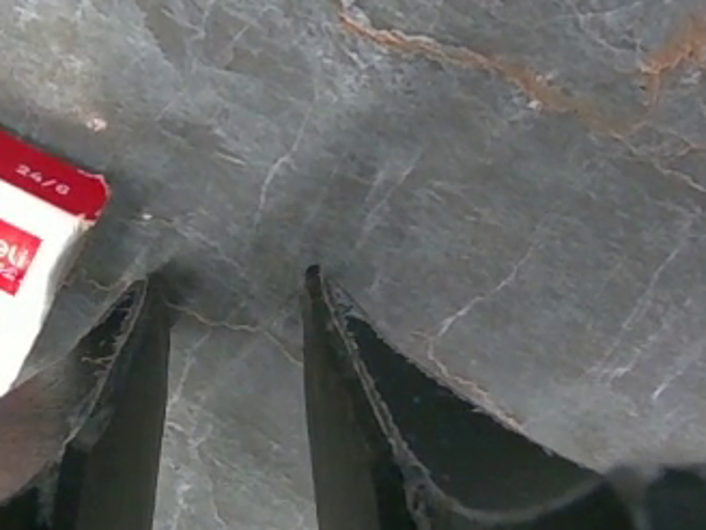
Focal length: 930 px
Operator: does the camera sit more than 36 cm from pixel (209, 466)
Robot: No
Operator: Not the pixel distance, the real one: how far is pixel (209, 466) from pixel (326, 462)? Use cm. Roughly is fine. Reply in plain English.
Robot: Just about 6 cm.
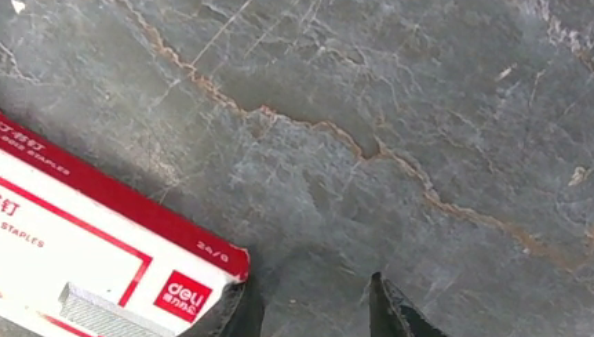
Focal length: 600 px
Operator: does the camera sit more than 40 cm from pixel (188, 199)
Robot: No
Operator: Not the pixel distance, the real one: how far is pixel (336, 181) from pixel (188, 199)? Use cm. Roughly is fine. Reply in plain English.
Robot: Just about 4 cm.
